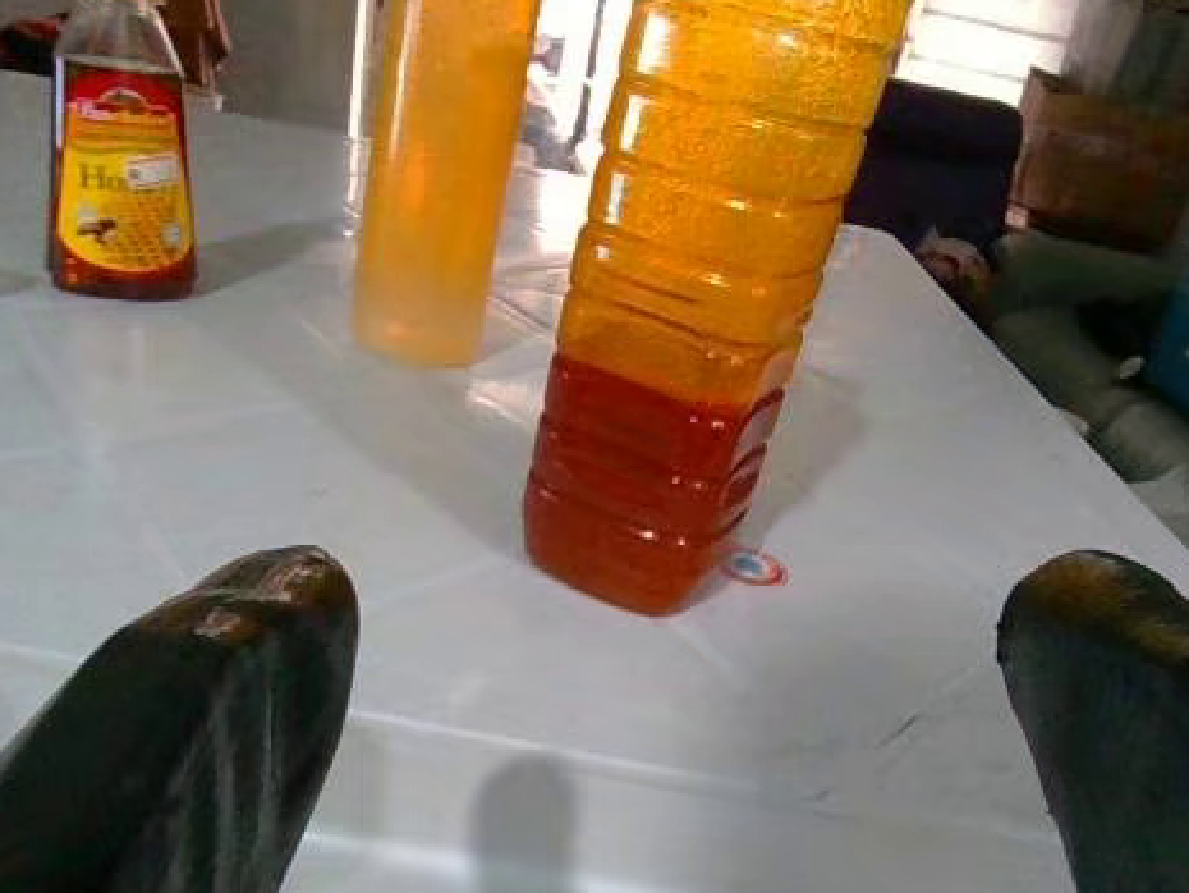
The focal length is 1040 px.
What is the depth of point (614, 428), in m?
0.261
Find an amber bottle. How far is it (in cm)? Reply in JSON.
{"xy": [722, 262], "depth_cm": 23.7}
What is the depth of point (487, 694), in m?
0.234
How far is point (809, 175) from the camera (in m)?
0.228
